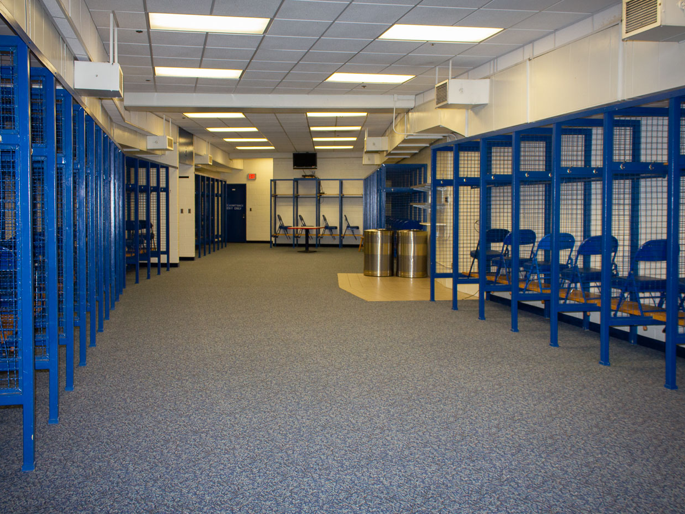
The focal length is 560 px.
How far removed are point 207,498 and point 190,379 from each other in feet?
5.34

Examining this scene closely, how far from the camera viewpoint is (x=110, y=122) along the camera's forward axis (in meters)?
8.83

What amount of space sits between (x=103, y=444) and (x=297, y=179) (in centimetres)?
1476

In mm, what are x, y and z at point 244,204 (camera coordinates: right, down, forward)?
(-3394, -1835, 19453)

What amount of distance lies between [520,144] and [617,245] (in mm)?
1273

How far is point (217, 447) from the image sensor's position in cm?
267

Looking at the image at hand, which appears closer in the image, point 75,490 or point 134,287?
point 75,490

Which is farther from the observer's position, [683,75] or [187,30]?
[187,30]

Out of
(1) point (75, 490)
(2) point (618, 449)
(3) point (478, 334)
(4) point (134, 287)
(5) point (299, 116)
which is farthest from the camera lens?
(5) point (299, 116)

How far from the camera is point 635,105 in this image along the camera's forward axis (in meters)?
3.75

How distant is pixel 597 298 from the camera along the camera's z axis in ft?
16.2

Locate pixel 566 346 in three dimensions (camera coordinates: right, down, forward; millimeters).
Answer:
(1907, 763, 4762)

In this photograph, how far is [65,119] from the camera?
10.2 ft

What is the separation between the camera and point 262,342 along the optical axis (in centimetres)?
482

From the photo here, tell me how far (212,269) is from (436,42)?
6.55m

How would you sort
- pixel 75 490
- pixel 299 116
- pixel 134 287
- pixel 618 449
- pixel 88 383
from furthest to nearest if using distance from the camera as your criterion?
1. pixel 299 116
2. pixel 134 287
3. pixel 88 383
4. pixel 618 449
5. pixel 75 490

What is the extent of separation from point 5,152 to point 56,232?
472 millimetres

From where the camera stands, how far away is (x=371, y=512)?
212 centimetres

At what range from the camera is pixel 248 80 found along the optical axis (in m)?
8.17

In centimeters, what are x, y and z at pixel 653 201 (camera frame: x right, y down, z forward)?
(278, -49, 500)

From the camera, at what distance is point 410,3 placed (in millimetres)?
5070

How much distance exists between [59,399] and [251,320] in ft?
8.43

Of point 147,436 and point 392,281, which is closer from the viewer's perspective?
point 147,436
